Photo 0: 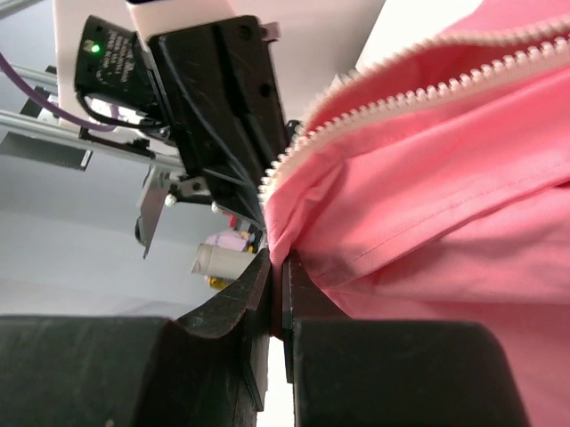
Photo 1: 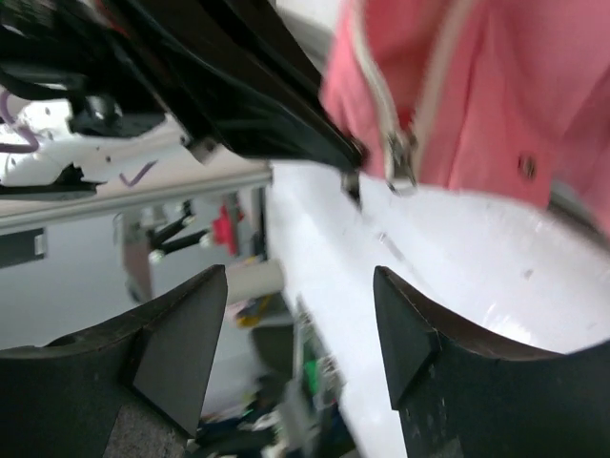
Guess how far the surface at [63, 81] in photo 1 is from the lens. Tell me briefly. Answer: Estimated at 220 millimetres.
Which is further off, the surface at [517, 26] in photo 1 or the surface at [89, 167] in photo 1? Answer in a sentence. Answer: The surface at [89, 167] in photo 1 is deeper.
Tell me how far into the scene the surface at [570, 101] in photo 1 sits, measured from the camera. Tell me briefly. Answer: Depth: 153 millimetres.
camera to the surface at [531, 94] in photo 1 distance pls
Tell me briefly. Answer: Maybe 154 millimetres.
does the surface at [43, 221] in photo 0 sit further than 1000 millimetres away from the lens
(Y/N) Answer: Y
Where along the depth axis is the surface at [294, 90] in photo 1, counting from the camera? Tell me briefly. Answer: Roughly 168 millimetres from the viewpoint.
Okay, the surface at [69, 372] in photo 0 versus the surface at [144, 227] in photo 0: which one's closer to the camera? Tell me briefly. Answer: the surface at [69, 372] in photo 0
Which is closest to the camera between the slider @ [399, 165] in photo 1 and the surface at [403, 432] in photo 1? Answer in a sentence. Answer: It looks like the surface at [403, 432] in photo 1 is nearer.
